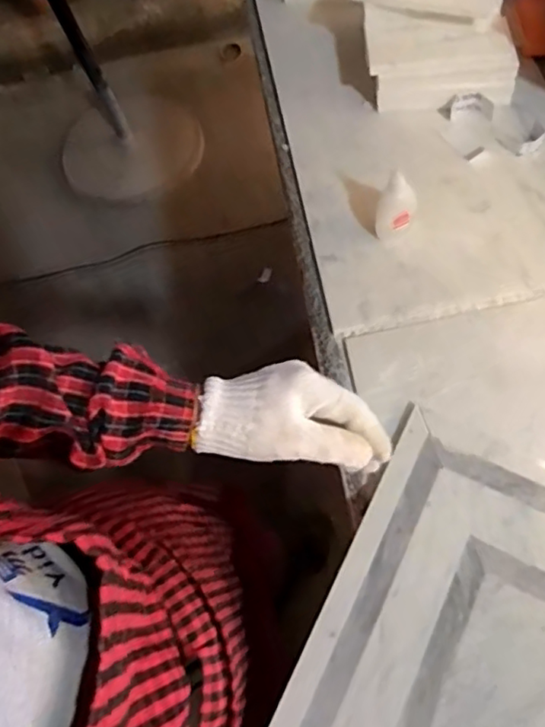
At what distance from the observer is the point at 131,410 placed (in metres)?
0.405

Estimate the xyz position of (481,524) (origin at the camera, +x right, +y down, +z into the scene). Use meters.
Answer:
(0.166, 0.125, 0.443)

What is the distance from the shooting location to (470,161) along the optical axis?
1.874 ft

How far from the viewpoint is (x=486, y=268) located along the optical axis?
533mm

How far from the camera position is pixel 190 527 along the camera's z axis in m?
0.536

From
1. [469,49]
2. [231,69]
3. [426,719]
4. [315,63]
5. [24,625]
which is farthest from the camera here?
[231,69]

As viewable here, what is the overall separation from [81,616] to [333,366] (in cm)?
33.8

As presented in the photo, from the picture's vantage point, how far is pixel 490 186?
55.9 centimetres

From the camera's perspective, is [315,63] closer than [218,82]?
Yes

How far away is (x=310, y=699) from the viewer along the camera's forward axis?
0.429 meters

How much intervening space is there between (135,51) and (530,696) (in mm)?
2332

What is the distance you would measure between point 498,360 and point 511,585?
0.185m

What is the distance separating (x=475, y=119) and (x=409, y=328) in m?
0.259

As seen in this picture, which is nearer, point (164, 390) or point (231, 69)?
point (164, 390)

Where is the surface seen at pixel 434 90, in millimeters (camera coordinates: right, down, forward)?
(176, -295, 588)

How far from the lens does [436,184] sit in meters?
0.568

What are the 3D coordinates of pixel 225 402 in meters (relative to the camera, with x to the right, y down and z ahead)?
(-0.030, 0.025, 0.412)

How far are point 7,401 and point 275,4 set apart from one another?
0.613 metres

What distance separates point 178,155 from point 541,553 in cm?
151.0

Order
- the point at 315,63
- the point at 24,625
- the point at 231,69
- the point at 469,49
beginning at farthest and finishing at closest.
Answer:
the point at 231,69, the point at 315,63, the point at 469,49, the point at 24,625

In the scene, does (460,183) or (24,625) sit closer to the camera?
(24,625)

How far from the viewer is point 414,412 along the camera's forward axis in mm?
490

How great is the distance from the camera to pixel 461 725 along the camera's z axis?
1.320 ft
